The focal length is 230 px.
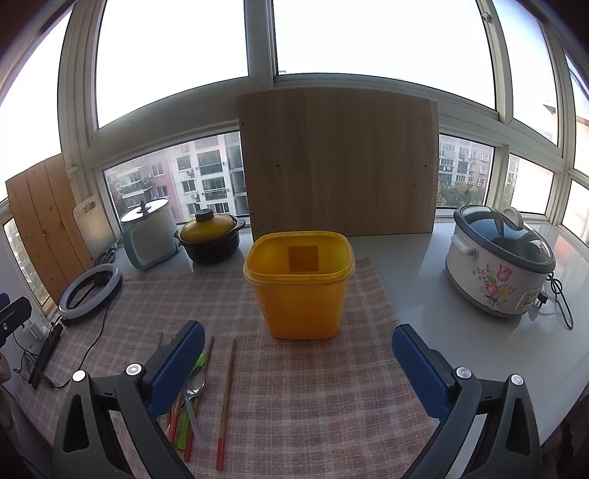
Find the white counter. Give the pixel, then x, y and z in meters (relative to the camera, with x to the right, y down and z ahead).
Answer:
(434,295), at (0.288, 0.081, 0.404)

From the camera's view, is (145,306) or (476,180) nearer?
(145,306)

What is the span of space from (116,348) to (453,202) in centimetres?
113.2

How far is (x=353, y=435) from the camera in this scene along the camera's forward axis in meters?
0.209

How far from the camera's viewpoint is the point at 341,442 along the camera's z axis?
0.669 feet

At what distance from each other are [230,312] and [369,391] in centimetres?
28.4

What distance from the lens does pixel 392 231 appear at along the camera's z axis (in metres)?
0.623

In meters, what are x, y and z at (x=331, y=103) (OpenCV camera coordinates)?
(0.086, -0.381, 0.466)

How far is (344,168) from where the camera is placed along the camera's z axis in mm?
543

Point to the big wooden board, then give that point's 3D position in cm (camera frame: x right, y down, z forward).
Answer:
(339, 162), at (10.9, -23.9, 53.7)

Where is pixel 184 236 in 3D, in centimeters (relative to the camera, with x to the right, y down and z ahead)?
(-28.1, -5.0, 52.1)

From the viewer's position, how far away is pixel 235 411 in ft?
0.812

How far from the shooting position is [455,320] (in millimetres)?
338

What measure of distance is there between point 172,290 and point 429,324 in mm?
544

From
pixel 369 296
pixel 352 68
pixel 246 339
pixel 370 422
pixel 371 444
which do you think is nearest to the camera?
pixel 371 444

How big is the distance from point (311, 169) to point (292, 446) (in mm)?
568

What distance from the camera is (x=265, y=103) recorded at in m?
0.465

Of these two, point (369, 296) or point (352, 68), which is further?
point (352, 68)

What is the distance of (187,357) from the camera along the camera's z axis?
8.6 cm
